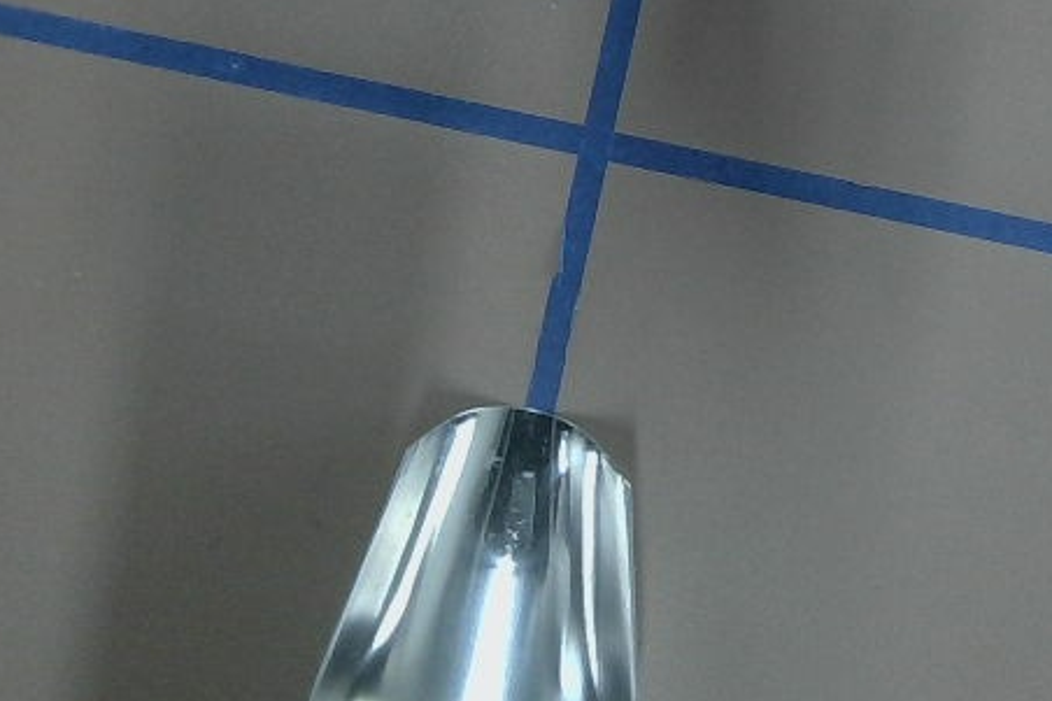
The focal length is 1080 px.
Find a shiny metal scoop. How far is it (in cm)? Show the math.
Position in the image: (480, 657)
Endpoints: (354, 591), (631, 591)
Size in pixels = 631 - 354 = 277 px
Real size: about 8.4 cm
Depth = focal length * real size / size in pixels = 1080 * 8.4 / 277 = 32.8 cm
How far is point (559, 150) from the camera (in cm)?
35.2
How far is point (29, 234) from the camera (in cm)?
34.0
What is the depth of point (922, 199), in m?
0.360
